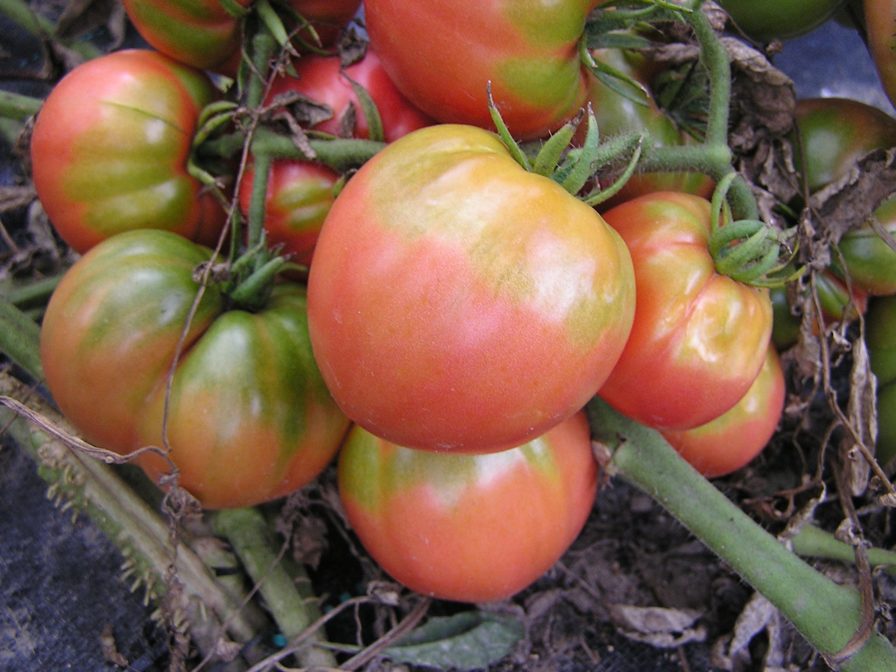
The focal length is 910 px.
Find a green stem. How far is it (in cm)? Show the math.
Location: (287, 149)
Edge pixels: (200, 145), (381, 149)
Size in the image = sqrt((381 - 200)^2 + (149 - 145)^2) = 181 px
Actual size: about 5.5 cm
Distance = focal length * actual size / size in the image = 910 * 5.5 / 181 = 27.7 cm
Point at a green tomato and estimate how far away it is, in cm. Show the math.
Location: (215, 380)
Edge pixels: (59, 286), (325, 463)
Size in the image = sqrt((325 - 59)^2 + (463 - 286)^2) = 320 px
Actual size: about 9.2 cm
Distance = focal length * actual size / size in the image = 910 * 9.2 / 320 = 26.2 cm
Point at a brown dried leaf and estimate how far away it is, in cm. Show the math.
Location: (658, 624)
Edge pixels: (610, 616), (705, 633)
Size in the image = sqrt((705 - 610)^2 + (633 - 616)^2) = 97 px
Actual size: about 3.2 cm
Distance = focal length * actual size / size in the image = 910 * 3.2 / 97 = 30.0 cm
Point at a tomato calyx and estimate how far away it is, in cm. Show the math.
Location: (749, 245)
Edge pixels: (712, 194), (785, 283)
Size in the image = sqrt((785 - 712)^2 + (283 - 194)^2) = 115 px
Actual size: about 3.0 cm
Distance = focal length * actual size / size in the image = 910 * 3.0 / 115 = 23.7 cm
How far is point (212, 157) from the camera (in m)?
0.305
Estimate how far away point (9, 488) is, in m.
0.308
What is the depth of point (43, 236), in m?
0.351
